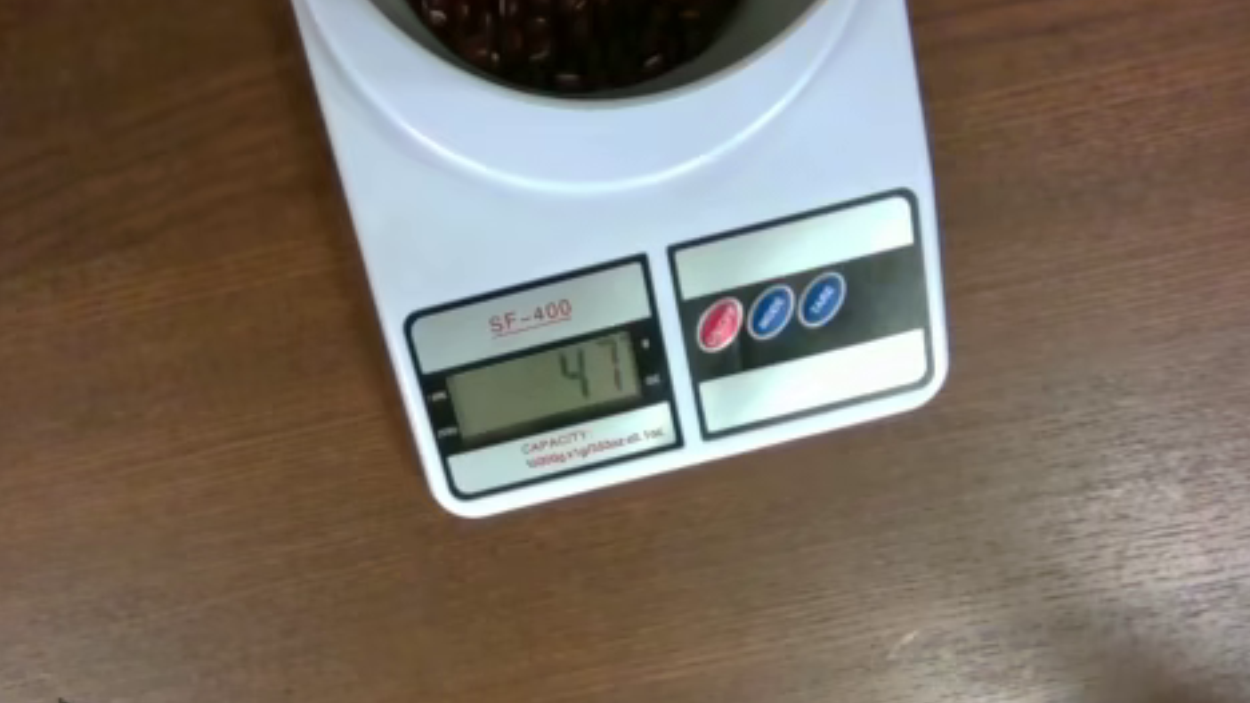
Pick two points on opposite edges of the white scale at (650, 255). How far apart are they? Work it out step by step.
Physical size ~ 15.2 cm
Opposite edges: (363, 256), (921, 121)
Apparent size = sqrt((921 - 363)**2 + (256 - 121)**2) = 574 px
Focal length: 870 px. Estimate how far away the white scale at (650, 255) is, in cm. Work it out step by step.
Distance from the camera = focal length * physical size / apparent size = 870 * 15.2 / 574 = 23.0 cm
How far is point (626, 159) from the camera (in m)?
0.221
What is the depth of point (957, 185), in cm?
25.3
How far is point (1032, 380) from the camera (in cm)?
26.4
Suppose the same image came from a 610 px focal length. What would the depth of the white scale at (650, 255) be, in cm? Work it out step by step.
Distance from the camera = focal length * physical size / apparent size = 610 * 15.2 / 574 = 16.2 cm
